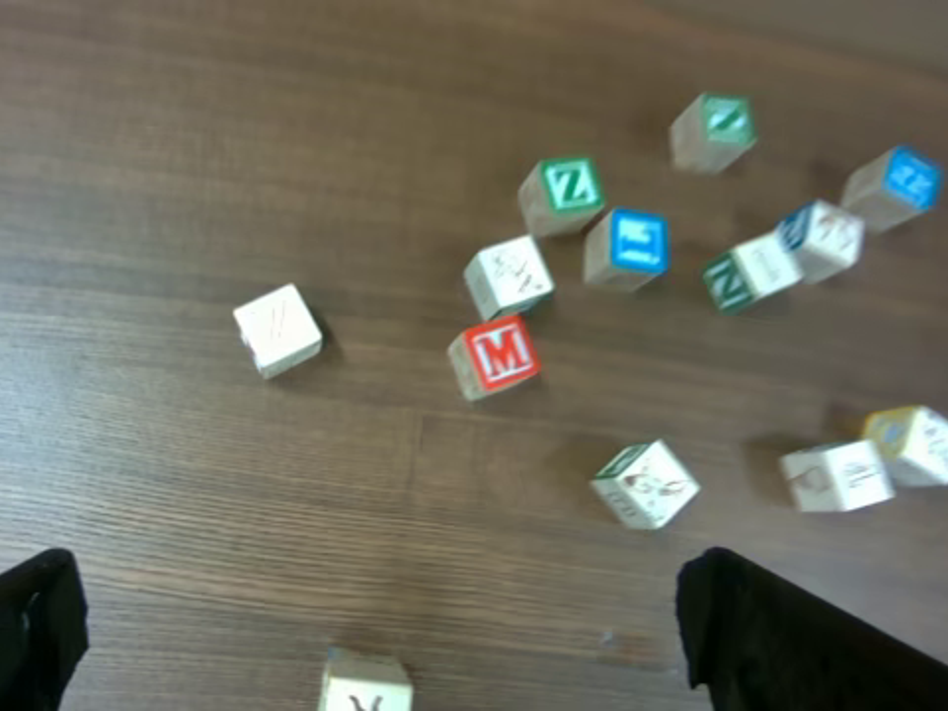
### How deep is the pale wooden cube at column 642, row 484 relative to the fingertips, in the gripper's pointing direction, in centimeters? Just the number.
16.8

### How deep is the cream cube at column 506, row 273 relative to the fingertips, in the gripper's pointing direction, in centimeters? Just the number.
22.6

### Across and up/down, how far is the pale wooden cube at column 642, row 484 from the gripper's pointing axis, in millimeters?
115 right, 109 down

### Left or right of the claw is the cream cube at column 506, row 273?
right

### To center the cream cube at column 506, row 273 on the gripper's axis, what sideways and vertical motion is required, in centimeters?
5.5 right, 2.8 down

